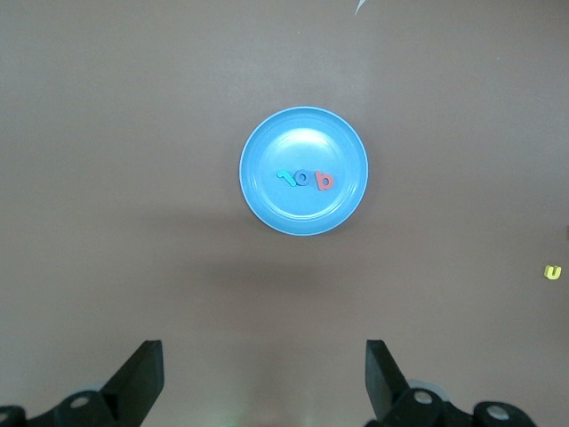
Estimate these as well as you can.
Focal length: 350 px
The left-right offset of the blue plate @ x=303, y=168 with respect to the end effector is 3.5cm to the right.
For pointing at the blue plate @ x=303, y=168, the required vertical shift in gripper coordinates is up.
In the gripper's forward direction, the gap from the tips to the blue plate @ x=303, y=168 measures 39.3cm.
